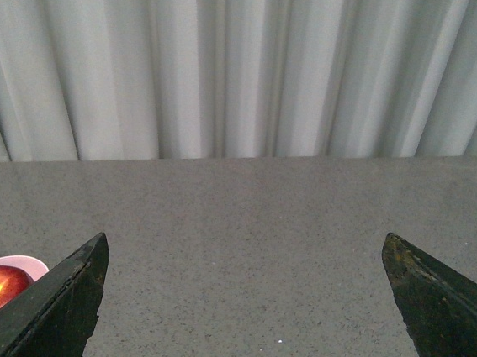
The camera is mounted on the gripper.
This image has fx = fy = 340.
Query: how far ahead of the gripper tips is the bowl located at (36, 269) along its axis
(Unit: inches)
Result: 8.5 in
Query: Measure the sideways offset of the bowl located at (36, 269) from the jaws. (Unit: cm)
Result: 22.5 cm left
